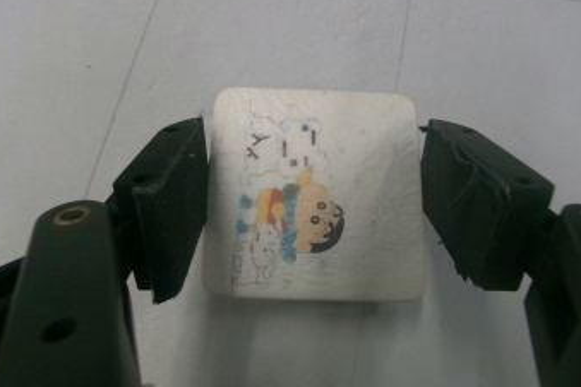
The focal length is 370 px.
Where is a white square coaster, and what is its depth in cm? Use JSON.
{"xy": [312, 232], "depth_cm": 8.8}
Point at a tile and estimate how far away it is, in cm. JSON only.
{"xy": [33, 40], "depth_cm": 13.2}
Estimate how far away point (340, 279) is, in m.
0.087
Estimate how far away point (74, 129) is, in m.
0.122
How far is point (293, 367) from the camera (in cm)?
10.1
